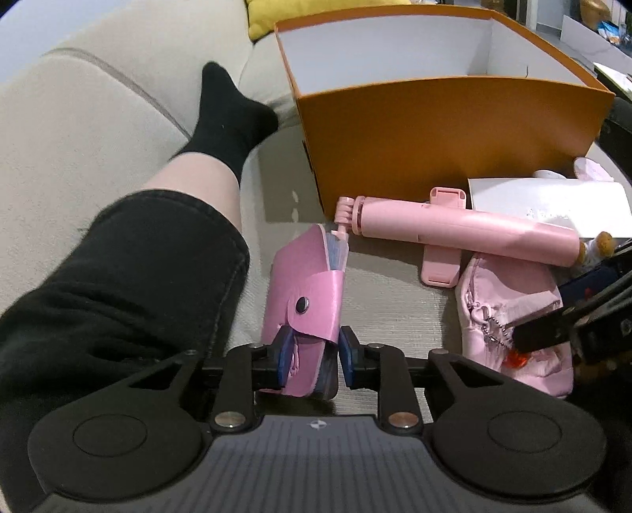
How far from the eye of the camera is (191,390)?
75 mm

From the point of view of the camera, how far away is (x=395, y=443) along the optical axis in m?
0.052

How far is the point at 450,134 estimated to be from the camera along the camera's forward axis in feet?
0.561

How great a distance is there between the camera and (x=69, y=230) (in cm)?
17.3

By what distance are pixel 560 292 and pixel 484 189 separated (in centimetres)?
9.6

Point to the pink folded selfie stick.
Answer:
(454, 229)

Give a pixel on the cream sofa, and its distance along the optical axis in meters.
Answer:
(79, 130), 0.193 meters

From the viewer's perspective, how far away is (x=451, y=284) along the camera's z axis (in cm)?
19.3

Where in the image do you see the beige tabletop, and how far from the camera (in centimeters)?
(387, 308), 20.3 centimeters

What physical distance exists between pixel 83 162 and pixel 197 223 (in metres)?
0.150

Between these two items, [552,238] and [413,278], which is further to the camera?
[413,278]

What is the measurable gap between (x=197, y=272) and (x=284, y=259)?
5.7cm

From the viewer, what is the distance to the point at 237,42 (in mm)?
530

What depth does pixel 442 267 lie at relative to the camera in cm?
19.5

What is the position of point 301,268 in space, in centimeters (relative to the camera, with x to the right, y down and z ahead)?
(-0.9, 0.3, 17.4)

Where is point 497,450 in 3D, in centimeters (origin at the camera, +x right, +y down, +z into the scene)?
(3.7, 3.9, 4.3)

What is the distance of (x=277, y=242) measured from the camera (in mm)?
250

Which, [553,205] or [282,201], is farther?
[282,201]

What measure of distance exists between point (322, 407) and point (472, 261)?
0.453 ft
